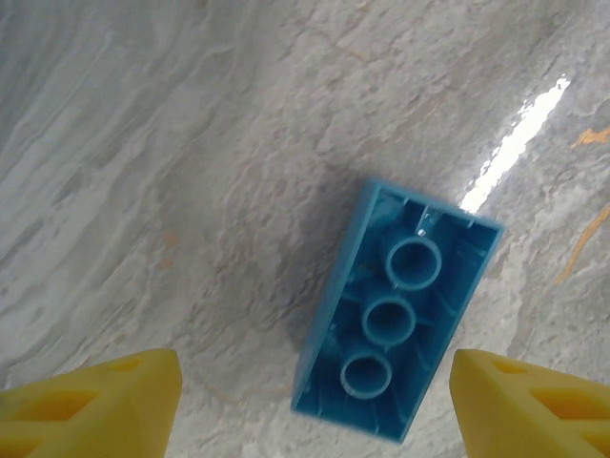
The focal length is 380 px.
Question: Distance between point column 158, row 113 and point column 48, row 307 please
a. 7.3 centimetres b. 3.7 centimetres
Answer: a

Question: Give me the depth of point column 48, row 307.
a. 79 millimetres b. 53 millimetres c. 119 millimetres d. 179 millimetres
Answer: c

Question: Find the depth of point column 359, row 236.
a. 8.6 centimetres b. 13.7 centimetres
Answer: a

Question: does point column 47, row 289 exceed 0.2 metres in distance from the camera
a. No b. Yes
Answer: a

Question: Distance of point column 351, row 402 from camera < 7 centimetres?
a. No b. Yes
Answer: a

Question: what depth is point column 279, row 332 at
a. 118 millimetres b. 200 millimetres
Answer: a

